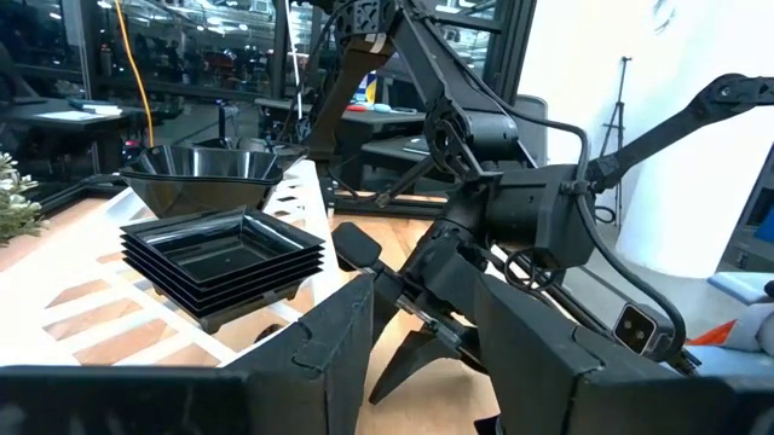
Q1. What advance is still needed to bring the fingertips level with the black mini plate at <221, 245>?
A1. 0.078 m

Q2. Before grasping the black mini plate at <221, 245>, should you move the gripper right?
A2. No

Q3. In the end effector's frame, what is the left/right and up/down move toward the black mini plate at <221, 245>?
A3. 0.092 m left / 0.020 m down

